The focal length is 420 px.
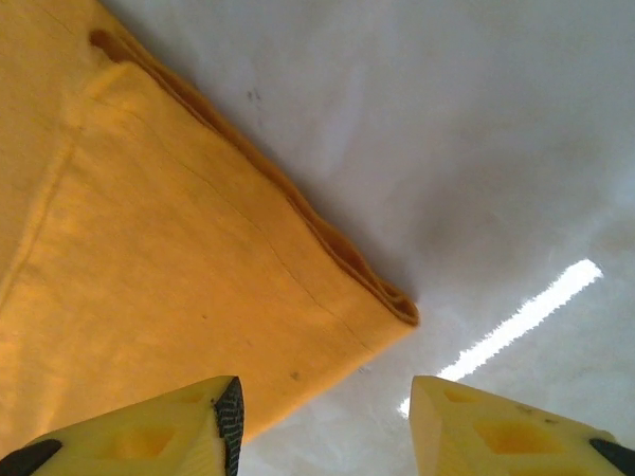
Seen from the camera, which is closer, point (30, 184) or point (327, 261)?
point (327, 261)

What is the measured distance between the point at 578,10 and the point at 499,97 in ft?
0.070

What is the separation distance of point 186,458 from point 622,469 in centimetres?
6.1

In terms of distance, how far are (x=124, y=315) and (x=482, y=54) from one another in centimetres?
14.7

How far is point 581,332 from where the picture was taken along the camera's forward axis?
10.8 cm

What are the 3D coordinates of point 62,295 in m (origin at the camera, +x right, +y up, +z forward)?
(-0.100, -0.023, 0.164)

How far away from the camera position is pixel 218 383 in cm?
8.5

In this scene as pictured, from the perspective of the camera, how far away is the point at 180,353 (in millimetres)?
157

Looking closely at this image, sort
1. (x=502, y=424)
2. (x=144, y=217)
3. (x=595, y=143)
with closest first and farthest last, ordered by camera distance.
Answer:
(x=502, y=424) < (x=595, y=143) < (x=144, y=217)

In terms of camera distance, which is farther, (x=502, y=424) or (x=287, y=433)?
(x=287, y=433)

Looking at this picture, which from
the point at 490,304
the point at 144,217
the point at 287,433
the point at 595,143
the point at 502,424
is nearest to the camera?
the point at 502,424

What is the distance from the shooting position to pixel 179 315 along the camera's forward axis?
0.149 metres

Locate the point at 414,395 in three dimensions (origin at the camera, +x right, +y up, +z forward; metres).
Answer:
(0.021, -0.034, 0.088)

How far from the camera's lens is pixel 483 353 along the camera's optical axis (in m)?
0.119

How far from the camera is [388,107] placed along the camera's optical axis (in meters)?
0.101

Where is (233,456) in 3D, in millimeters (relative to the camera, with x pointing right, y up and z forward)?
(-18, -46, 88)

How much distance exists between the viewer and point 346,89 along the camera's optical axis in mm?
103

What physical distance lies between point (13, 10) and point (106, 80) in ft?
0.118

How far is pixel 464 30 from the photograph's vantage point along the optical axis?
0.091 meters

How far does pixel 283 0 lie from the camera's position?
10.0cm

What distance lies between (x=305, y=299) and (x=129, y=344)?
8.2 centimetres

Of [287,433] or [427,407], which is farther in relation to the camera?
[287,433]

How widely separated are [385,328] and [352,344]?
0.013 metres
